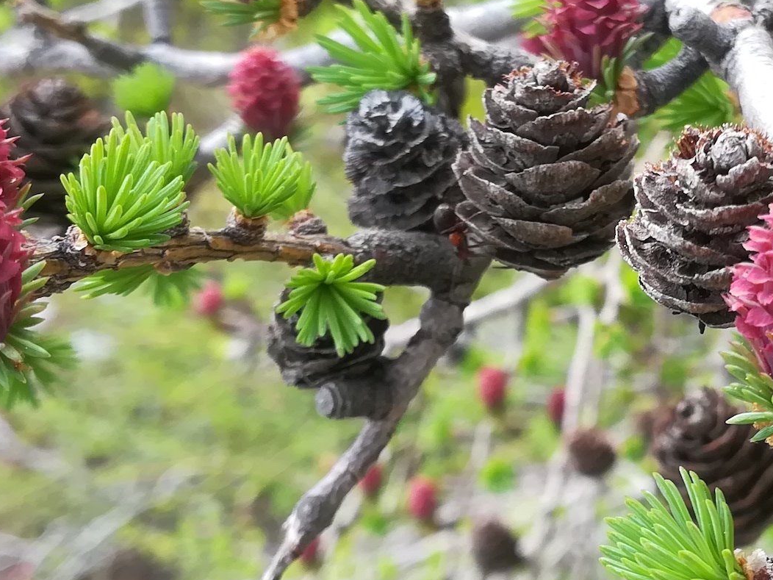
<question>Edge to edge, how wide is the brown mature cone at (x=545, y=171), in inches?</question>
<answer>roughly 0.9 in</answer>
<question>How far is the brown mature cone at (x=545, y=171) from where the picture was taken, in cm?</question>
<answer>roughly 14.2 cm</answer>
